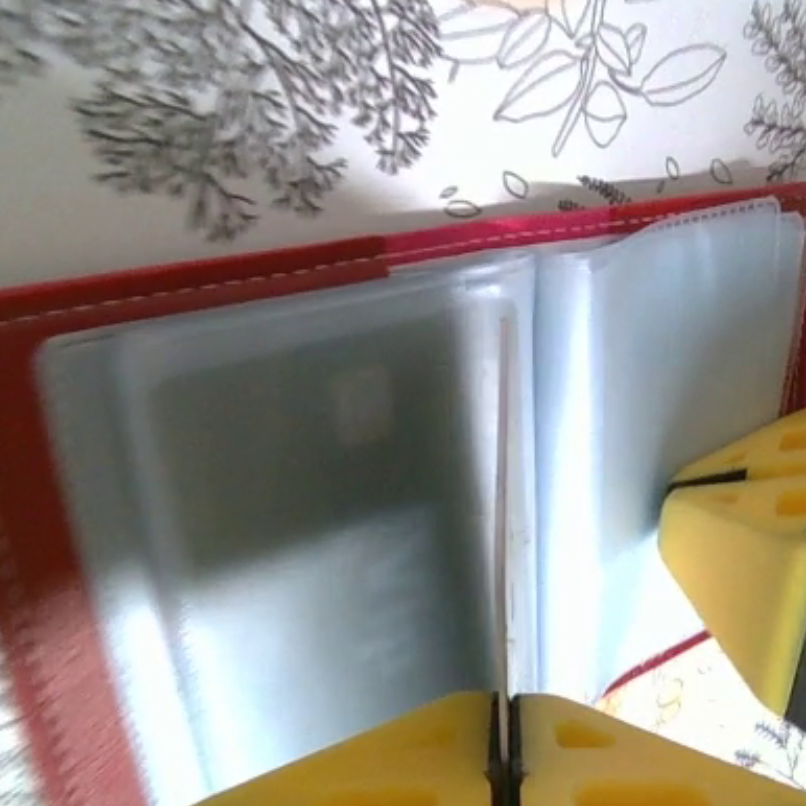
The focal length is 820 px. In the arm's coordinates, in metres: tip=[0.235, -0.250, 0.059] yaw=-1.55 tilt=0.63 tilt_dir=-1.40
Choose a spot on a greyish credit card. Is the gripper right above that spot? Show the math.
Greyish credit card: at (305, 498)
Where the gripper would land: (344, 581)
Offset right in the picture ≈ -0.005 m
Offset up in the picture ≈ 0.015 m
Picture right, in the arm's axes = (cos(yaw), sin(yaw)) = (cos(-1.55), sin(-1.55)) = (0.021, -1.000)
Picture up, in the arm's axes = (-sin(yaw), cos(yaw)) = (1.000, 0.021)
Move = offset right × picture right + offset up × picture up = -0.005 × (0.021, -1.000) + 0.015 × (1.000, 0.021) = (0.015, 0.005) m
New position = tip + move = (0.235, -0.250) + (0.015, 0.005) = (0.250, -0.245) m
Distance to move = √(0.015² + 0.005²) = 0.016 m
Lined up (within 0.02 m)? 0.016 < 0.02, so yes
